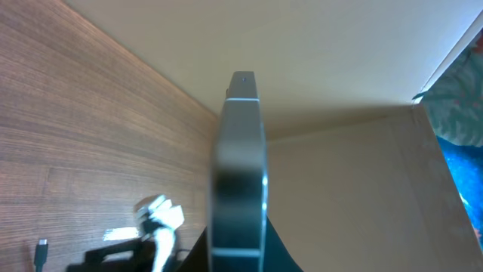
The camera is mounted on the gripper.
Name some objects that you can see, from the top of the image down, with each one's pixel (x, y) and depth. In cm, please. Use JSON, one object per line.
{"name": "green fabric", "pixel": [453, 105], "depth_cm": 226.2}
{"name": "black usb cable", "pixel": [41, 253], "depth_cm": 30.9}

